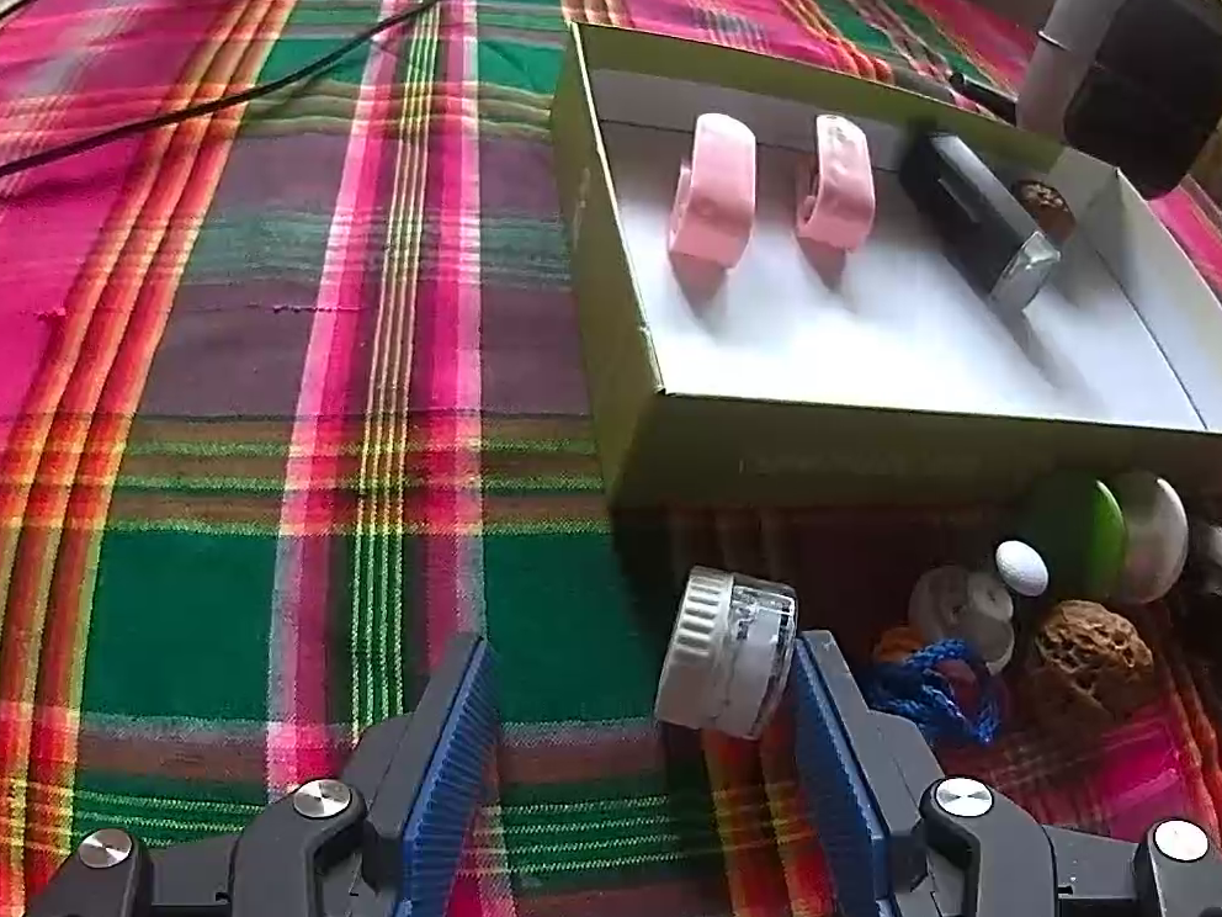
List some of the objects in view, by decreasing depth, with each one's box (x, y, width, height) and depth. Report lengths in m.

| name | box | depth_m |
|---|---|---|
| pink tape roll | [796, 115, 80, 136] | 0.203 |
| pink tape roll | [668, 112, 87, 155] | 0.182 |
| green round lid | [1016, 471, 111, 129] | 0.153 |
| blue string bundle | [860, 638, 144, 109] | 0.127 |

